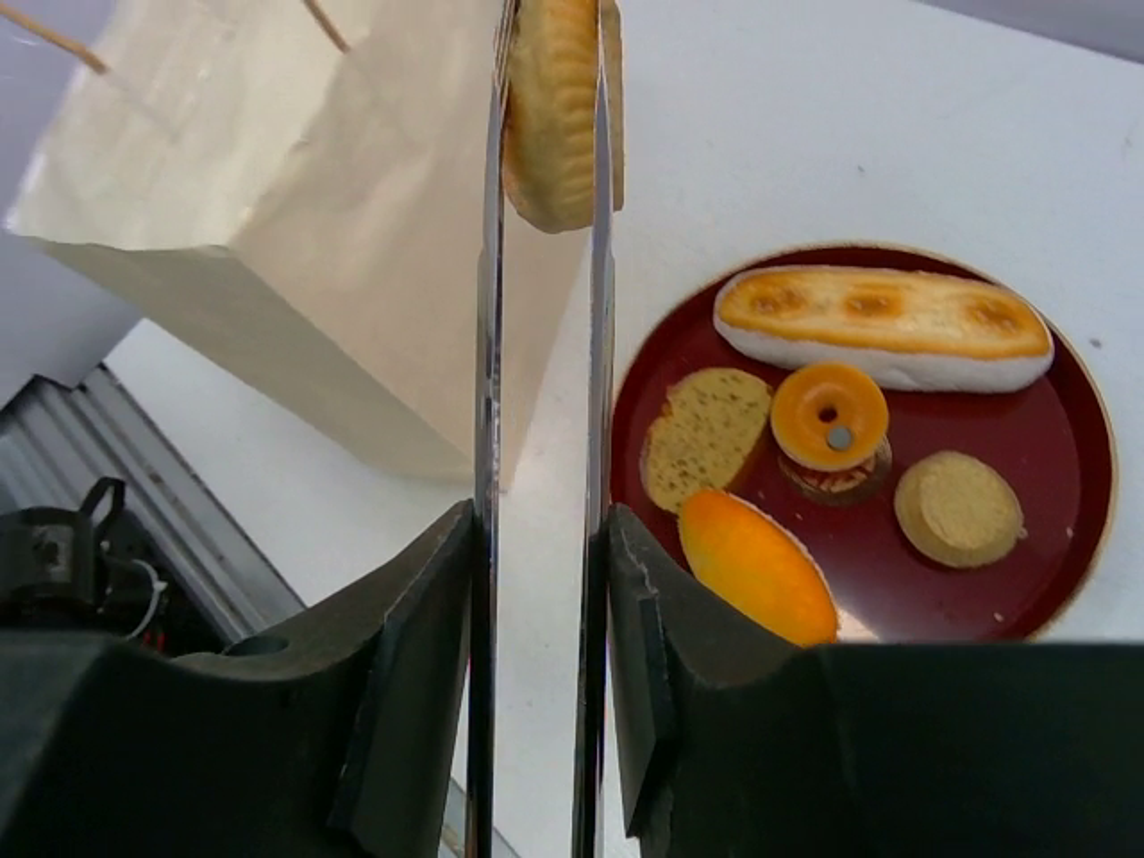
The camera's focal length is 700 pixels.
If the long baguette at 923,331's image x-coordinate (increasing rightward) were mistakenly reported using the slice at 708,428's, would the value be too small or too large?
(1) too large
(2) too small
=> 2
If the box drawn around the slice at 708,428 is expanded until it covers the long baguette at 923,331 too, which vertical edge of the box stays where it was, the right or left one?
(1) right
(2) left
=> 2
